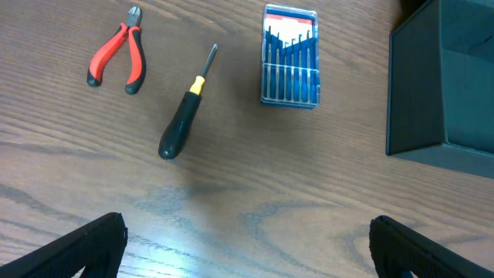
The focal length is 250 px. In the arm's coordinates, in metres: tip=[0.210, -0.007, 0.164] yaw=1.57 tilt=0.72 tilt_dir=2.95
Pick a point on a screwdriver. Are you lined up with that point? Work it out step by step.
Screwdriver: at (174, 137)
Spot straight below the gripper: (220, 212)
Error right in the picture ≈ -0.051 m
Error up in the picture ≈ 0.075 m
Picture right, in the arm's axes = (cos(yaw), sin(yaw)) = (cos(1.57), sin(1.57)) = (0.001, 1.000)
Picture up, in the arm's axes = (-sin(yaw), cos(yaw)) = (-1.000, 0.001)
Move = error right * picture right + error up * picture up = -0.051 * (0.001, 1.000) + 0.075 * (-1.000, 0.001) = (-0.075, -0.051) m
Target = tip + move = (0.210, -0.007) + (-0.075, -0.051) = (0.135, -0.058) m
Distance to move = sqrt((-0.075)^2 + (-0.051)^2) = 0.091 m
Lined up (within 0.02 m)? 0.091 >= 0.02, so no
